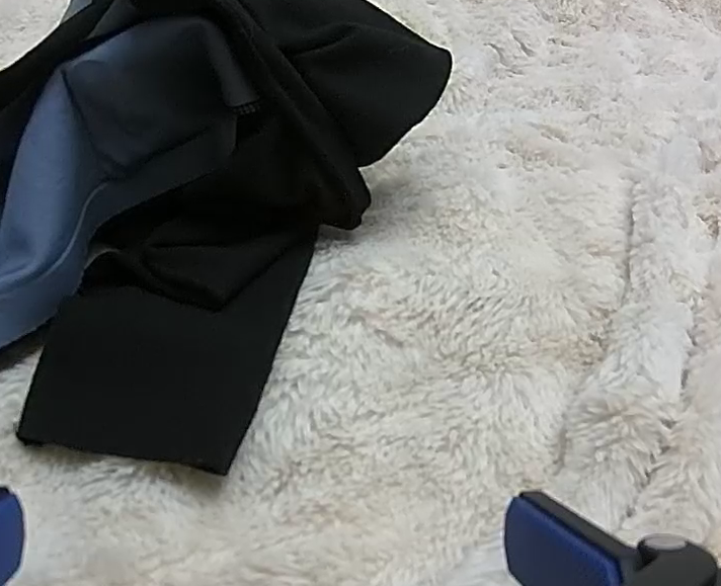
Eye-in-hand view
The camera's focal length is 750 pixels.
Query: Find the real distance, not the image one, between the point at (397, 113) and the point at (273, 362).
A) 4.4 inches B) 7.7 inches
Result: A) 4.4 inches
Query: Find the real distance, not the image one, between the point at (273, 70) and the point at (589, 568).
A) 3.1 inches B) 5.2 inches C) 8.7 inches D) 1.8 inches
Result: C) 8.7 inches
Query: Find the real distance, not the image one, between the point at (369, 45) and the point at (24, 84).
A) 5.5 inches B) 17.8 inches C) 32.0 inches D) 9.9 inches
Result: A) 5.5 inches
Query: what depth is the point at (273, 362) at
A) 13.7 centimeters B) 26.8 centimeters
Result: B) 26.8 centimeters
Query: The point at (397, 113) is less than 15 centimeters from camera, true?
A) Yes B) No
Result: B) No
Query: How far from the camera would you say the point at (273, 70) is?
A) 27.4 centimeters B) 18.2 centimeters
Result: A) 27.4 centimeters
